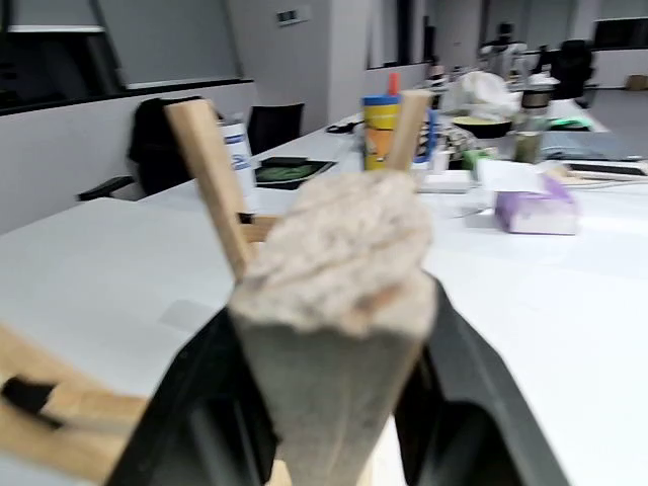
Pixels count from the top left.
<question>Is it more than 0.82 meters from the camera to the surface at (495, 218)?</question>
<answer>nope</answer>
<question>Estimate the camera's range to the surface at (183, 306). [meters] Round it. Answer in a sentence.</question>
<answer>I'd estimate 0.40 meters.</answer>
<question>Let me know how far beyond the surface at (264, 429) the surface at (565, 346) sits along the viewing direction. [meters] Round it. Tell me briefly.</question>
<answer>0.23 meters farther.</answer>
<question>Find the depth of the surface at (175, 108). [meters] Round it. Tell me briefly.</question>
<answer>0.12 meters or so.</answer>
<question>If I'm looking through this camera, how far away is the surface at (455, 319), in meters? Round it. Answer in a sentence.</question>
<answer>The surface at (455, 319) sits about 0.07 meters away.</answer>
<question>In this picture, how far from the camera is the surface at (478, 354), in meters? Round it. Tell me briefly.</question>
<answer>Roughly 0.06 meters.</answer>
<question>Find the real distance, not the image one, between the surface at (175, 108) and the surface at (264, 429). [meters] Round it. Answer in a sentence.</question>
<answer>The distance is about 0.12 meters.</answer>
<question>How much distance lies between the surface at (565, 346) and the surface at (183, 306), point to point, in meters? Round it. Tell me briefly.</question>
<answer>0.43 meters</answer>
